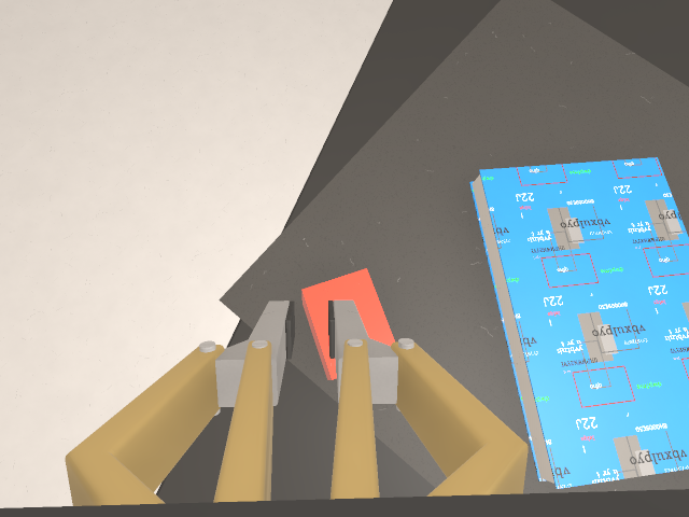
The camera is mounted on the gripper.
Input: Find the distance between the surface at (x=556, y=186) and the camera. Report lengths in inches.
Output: roughly 13 in
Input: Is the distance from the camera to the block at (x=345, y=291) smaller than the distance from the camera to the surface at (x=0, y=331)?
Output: yes
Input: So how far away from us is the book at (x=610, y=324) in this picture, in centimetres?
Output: roughly 29 cm
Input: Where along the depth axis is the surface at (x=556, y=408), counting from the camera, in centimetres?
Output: roughly 27 cm
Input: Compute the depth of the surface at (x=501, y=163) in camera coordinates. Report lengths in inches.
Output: roughly 14 in
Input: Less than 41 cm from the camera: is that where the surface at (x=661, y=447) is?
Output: yes
